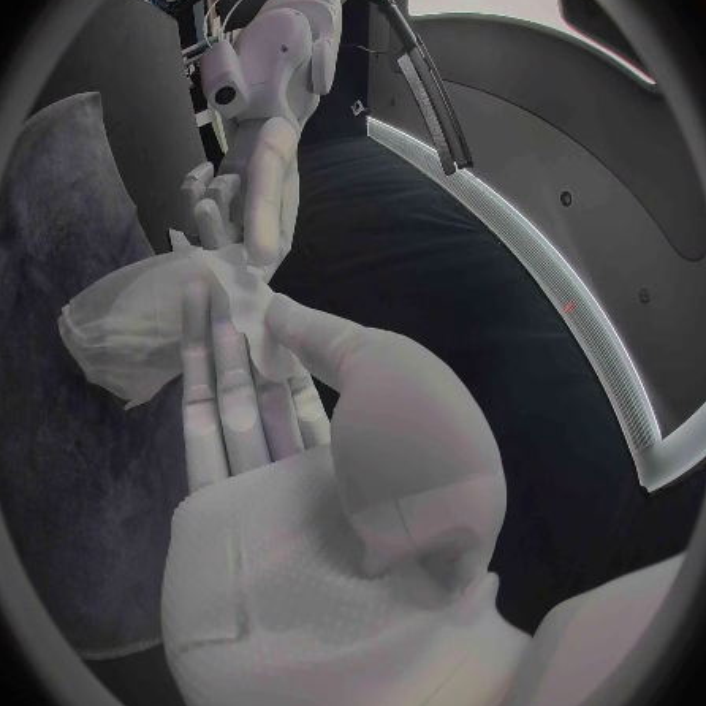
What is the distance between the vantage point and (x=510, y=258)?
119.4 cm

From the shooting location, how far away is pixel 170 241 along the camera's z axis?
22.9 centimetres

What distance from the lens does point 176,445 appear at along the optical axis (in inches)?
6.69

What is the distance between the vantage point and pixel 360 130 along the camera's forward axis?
2.053 meters

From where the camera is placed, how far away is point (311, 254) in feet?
3.883

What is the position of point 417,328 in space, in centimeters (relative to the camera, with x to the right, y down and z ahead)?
(30.8, -9.4, 99.2)

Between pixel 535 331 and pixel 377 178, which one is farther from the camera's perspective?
pixel 377 178

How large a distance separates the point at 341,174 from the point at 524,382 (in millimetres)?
1829

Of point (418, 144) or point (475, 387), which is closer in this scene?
point (475, 387)

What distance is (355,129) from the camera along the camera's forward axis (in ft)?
6.653

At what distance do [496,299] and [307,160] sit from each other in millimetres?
1953

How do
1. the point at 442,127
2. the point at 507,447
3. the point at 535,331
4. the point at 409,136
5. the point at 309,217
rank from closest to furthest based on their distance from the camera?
the point at 442,127, the point at 507,447, the point at 535,331, the point at 309,217, the point at 409,136

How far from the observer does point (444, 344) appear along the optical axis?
0.958 m

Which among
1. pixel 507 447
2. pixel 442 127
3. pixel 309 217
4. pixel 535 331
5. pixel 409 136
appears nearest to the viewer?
pixel 442 127

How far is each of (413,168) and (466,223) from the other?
2.562 feet

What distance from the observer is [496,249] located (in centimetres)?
123.1

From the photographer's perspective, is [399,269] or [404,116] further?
[404,116]

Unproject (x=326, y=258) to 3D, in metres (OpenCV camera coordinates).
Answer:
(-0.149, -0.434, 1.169)

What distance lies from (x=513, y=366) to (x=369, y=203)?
1269 mm

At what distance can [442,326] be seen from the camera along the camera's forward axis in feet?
3.262

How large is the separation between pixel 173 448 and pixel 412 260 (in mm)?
1252

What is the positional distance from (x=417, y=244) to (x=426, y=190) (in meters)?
0.647

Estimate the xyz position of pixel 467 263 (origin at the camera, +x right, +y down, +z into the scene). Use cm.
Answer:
(71.6, -44.1, 116.9)
